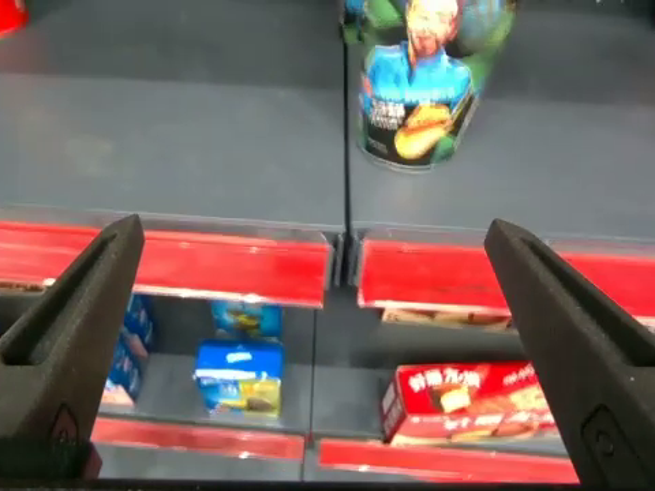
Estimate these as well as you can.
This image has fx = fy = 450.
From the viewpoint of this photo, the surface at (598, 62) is 36.2 cm away.
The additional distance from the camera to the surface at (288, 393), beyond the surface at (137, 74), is 23.7 cm.
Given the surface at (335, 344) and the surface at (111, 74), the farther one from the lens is the surface at (335, 344).
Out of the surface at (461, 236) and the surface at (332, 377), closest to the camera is the surface at (461, 236).
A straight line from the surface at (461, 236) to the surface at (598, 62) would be 22.3 cm long.
